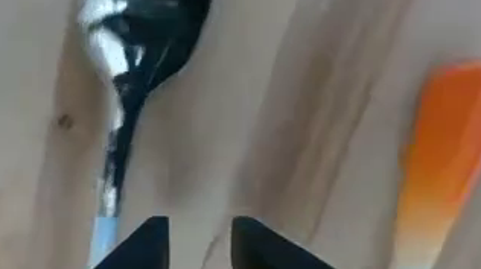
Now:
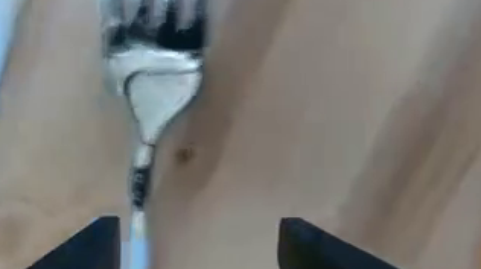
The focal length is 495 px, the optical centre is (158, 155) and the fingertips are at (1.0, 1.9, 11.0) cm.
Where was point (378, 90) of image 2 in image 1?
[263, 22]
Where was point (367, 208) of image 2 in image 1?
[271, 156]
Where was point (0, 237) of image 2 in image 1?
out of view
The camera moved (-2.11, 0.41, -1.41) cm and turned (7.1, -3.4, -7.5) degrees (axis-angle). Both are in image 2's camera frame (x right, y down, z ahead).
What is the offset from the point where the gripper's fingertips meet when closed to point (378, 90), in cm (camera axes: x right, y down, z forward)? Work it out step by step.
In image 1: (263, 22)
Lens distortion: small
Without the rotation = (263, 22) rotated by (-7.1, 3.4, 7.5) degrees = (304, 101)
Disparity in x = 304 - 378 = -74 px
Pixels from centre = 304 - 158 = 146 px
Depth = (focal length * move right - pixels from centre * move ahead) / disparity = (495 * (-2.11) - 146 * (-1.41)) / (-74) = (-1044.45 - (-205.86)) / (-74) = -838.59 / (-74) = 11.3 cm
Right of the camera = (x - centre x) * depth / focal length = (378 - 158) * 11.3 / 495 = 5.0 cm
Down from the camera = (y - centre y) * depth / focal length = (90 - 155) * 11.3 / 495 = -1.5 cm
From the fingertips = (right, down, depth) - fingertips = (5.0, -1.5, 11.3) - (1.0, 1.9, 11.0) = (4.0, -3.4, 0.3) cm
If I closed now, would that point be between the fingertips? no
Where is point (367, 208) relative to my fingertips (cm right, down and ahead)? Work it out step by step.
In image 1: (271, 156)
Lens distortion: small
Without the rotation = (271, 156) rotated by (-7.1, 3.4, 7.5) degrees = (298, 235)
Disparity in x = 298 - 367 = -69 px
Pixels from centre = 298 - 158 = 140 px
Depth = (focal length * move right - pixels from centre * move ahead) / disparity = (495 * (-2.11) - 140 * (-1.41)) / (-69) = (-1044.45 - (-197.4)) / (-69) = -847.05 / (-69) = 12.3 cm
Right of the camera = (x - centre x) * depth / focal length = (367 - 158) * 12.3 / 495 = 5.2 cm
Down from the camera = (y - centre y) * depth / focal length = (208 - 155) * 12.3 / 495 = 1.3 cm
From the fingertips = (right, down, depth) - fingertips = (5.2, 1.3, 12.3) - (1.0, 1.9, 11.0) = (4.2, -0.6, 1.3) cm
If I closed now, would that point be between the fingertips? maybe
